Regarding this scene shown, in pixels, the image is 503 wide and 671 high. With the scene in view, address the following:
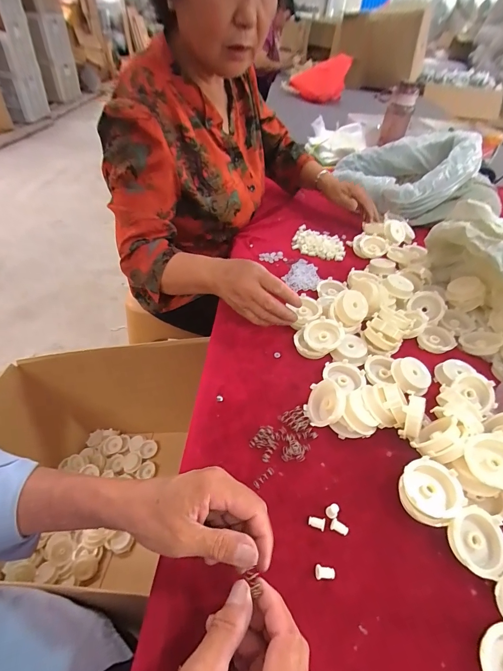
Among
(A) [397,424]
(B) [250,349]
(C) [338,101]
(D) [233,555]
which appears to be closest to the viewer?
(D) [233,555]

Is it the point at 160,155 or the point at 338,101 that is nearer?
the point at 160,155

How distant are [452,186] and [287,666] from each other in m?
0.95

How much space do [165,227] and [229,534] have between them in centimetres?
50.8

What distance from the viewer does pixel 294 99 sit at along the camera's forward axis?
7.034ft

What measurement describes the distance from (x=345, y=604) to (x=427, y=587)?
0.08 meters

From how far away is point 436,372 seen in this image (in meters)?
0.49

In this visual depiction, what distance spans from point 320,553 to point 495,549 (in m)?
0.17

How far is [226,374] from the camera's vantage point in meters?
0.45

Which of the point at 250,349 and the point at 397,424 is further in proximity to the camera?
the point at 250,349

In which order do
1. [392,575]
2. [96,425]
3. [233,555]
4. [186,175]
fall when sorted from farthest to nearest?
[96,425] → [186,175] → [392,575] → [233,555]

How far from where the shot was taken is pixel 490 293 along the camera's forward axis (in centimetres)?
56.1

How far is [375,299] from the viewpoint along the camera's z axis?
53.5 cm

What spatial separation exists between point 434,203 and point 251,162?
45.6cm

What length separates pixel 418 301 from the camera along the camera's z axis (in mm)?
568

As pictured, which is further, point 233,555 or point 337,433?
point 337,433

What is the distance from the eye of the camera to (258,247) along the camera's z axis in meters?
0.72

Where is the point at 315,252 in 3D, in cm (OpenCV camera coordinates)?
(13.8, -17.6, 70.8)

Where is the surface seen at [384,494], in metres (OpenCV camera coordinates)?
(0.146, 0.175, 0.352)

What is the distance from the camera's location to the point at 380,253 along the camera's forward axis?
0.69 m

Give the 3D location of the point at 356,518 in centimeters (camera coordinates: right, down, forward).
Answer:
(10.9, 19.0, 33.1)

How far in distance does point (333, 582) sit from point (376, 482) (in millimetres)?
115

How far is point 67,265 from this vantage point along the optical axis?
1.70 m
